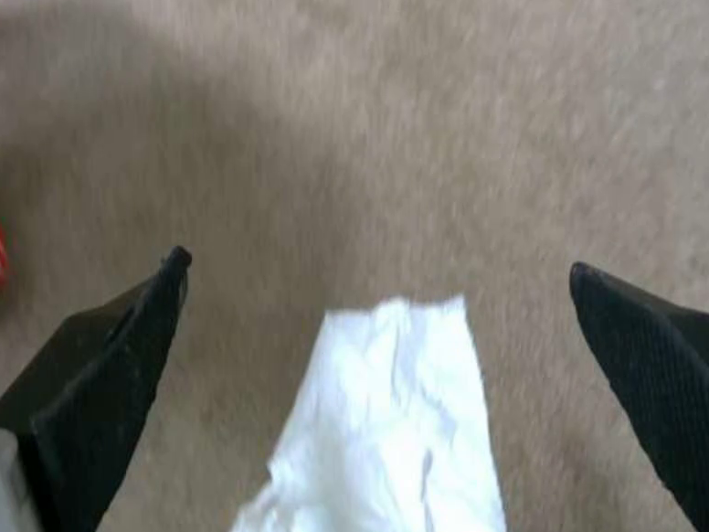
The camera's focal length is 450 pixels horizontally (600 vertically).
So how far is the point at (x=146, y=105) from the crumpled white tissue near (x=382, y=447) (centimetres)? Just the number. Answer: 21.3
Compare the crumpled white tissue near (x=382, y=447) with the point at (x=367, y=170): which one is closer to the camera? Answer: crumpled white tissue near (x=382, y=447)
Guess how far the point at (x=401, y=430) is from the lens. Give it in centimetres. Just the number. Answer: 18.1
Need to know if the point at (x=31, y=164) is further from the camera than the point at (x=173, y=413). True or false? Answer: true
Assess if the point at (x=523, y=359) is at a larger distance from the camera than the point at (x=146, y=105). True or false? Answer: false
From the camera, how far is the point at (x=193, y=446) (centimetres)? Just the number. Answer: 18.2
